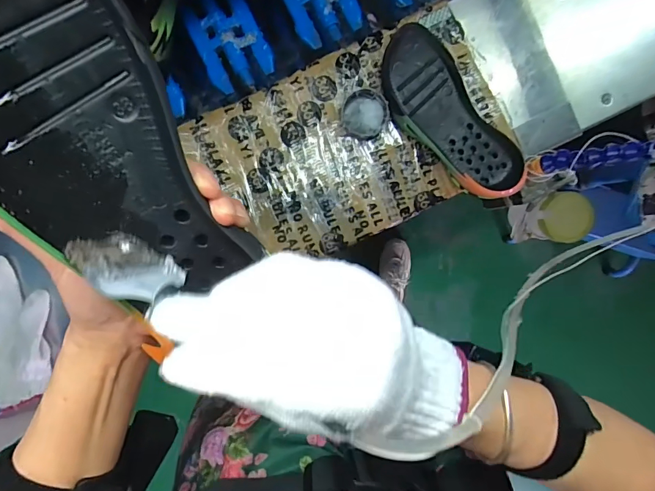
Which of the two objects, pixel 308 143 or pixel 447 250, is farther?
pixel 447 250

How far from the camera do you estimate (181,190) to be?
214 millimetres

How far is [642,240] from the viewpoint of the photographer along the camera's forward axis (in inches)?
35.74

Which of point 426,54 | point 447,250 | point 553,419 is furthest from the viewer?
point 447,250

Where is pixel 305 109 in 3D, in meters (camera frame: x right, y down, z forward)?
(-0.030, -0.183, 0.546)

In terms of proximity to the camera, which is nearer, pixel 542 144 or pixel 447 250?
pixel 542 144

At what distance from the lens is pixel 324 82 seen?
54.5cm

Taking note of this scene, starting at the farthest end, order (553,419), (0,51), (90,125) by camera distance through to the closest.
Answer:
(553,419) > (90,125) > (0,51)

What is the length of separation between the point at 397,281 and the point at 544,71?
2.345ft

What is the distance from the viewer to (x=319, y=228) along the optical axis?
56.0cm

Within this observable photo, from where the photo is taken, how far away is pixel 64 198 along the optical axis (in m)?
0.207

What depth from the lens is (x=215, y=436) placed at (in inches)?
14.07

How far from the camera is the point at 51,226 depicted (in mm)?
207

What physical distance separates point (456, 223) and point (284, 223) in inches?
33.40

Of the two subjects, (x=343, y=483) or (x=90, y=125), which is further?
(x=343, y=483)

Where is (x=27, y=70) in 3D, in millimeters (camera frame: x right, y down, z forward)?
(-132, -77, 180)

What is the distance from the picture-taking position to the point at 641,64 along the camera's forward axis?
581 mm

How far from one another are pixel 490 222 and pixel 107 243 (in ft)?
3.948

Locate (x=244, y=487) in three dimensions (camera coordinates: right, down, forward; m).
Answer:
(-0.063, 0.183, 0.307)

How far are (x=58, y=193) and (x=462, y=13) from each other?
0.552 m

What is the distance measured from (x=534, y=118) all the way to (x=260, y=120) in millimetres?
384

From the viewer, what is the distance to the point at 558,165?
0.523 metres

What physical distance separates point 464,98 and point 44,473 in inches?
22.34
